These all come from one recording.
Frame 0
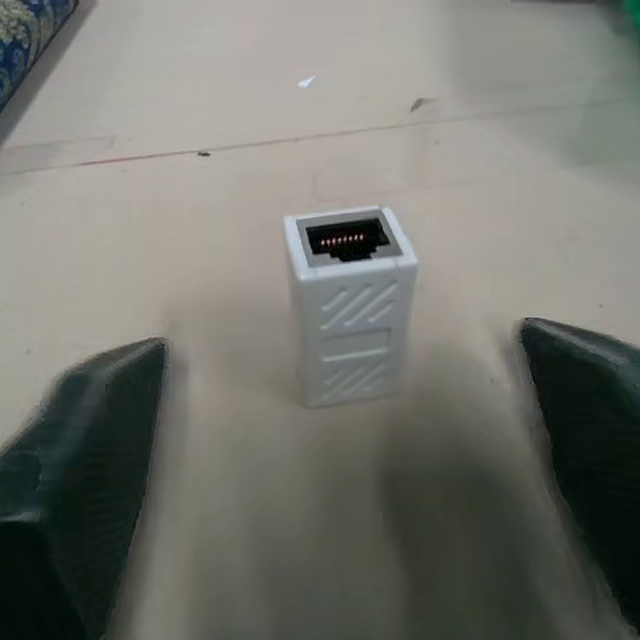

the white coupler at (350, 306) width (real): 20 mm
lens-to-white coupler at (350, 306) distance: 90 mm
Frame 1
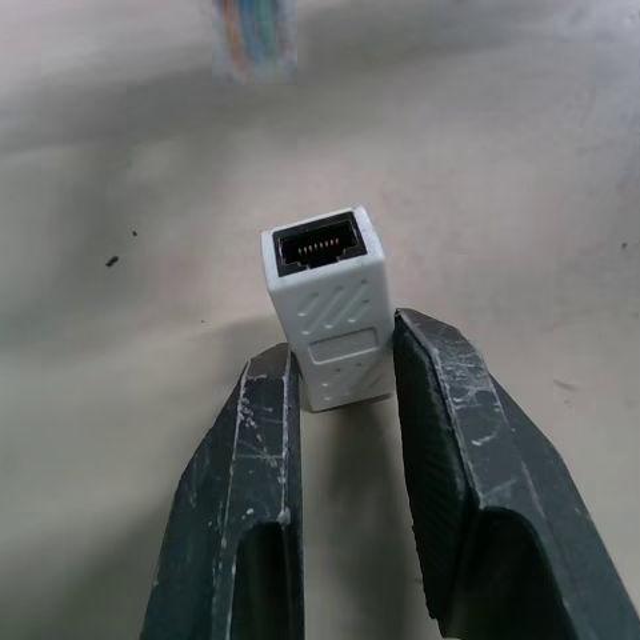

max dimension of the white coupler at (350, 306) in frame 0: 36 mm
